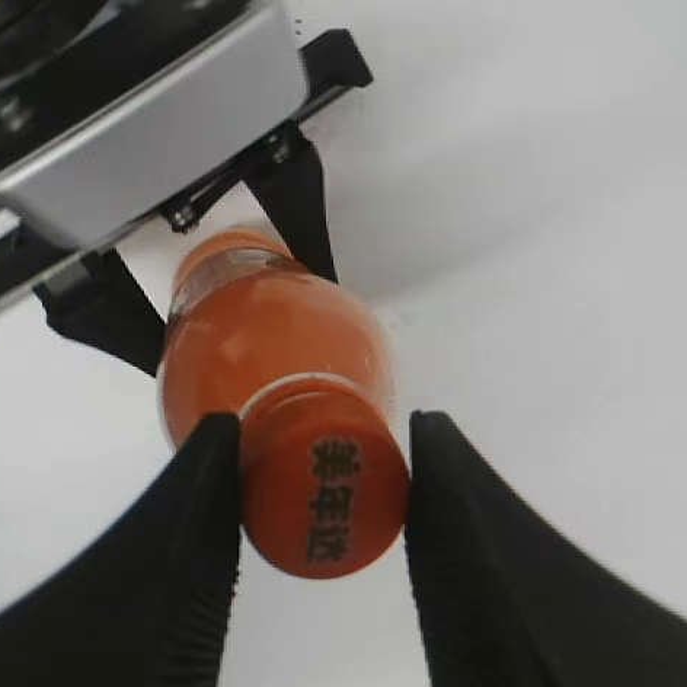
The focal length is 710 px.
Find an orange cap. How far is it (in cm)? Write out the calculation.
Pixel: (322, 472)
Edges: (324, 379), (324, 578)
Apparent size = 578 - 379 = 199 px
True size ≈ 3.2 cm
Depth = focal length * true size / apparent size = 710 * 3.2 / 199 = 11.4 cm
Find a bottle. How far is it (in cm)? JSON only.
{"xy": [269, 345], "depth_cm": 14.3}
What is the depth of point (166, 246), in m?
0.34
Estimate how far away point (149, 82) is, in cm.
13.2
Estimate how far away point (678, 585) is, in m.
0.42
